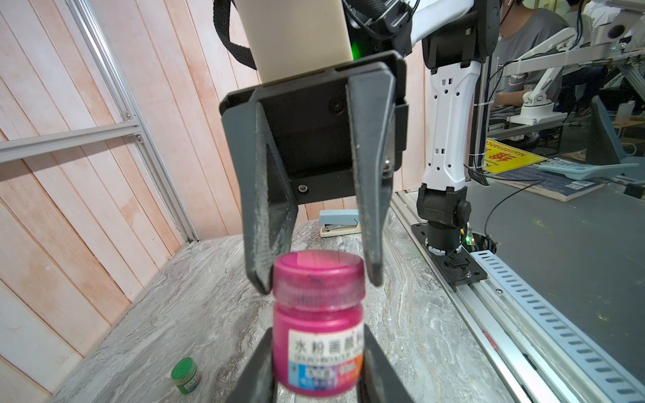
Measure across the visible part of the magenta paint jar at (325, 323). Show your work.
Physical size ≈ 2.8 cm
Edges: (273, 323), (363, 323)
Size in pixels = 363 - 273 = 90 px
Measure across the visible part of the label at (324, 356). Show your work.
Physical size ≈ 2.3 cm
Edges: (288, 356), (362, 356)
Size in pixels = 362 - 288 = 74 px
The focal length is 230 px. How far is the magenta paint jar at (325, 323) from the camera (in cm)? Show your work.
Distance = focal length · physical size / size in pixels = 230 · 2.8 / 90 = 7.2 cm
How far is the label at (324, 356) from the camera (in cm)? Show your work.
Distance = focal length · physical size / size in pixels = 230 · 2.3 / 74 = 7.1 cm
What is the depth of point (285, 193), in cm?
13.1
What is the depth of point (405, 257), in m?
0.50
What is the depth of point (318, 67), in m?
0.12
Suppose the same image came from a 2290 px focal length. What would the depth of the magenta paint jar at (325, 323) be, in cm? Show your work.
Distance = focal length · physical size / size in pixels = 2290 · 2.8 / 90 = 71.2 cm
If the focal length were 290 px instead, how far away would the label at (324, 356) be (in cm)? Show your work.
Distance = focal length · physical size / size in pixels = 290 · 2.3 / 74 = 9.0 cm
